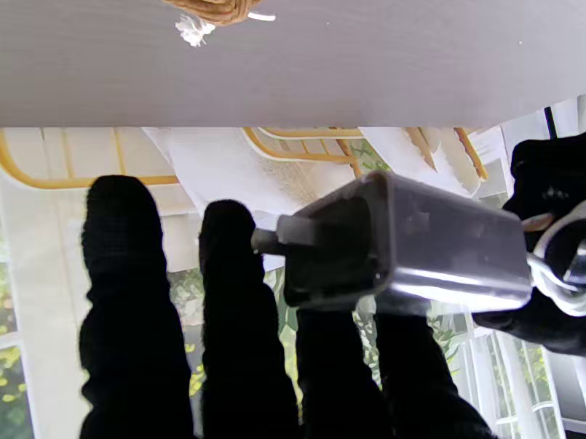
Q: Does the gap between the lens and the spot at pixel x=72, y=416 exceed 40 inches? Return a boolean.
A: False
Q: How far apart are the spot at pixel x=461, y=289 and the spot at pixel x=72, y=416 in real space, point to point? Roughly is fine. Use a full sentence.
A: As the crow flies, the spot at pixel x=461, y=289 to the spot at pixel x=72, y=416 is 17 inches.
Q: I'd like the distance from the camera to the spot at pixel x=319, y=251. Roughly is fine. Use a full sentence.
A: Measured from the camera, the spot at pixel x=319, y=251 is 4 inches away.
Q: Which is farther away in this picture, the spot at pixel x=461, y=289 or the spot at pixel x=30, y=139? Use a full sentence.
A: Of the spot at pixel x=461, y=289 and the spot at pixel x=30, y=139, the more distant from the viewpoint is the spot at pixel x=30, y=139.
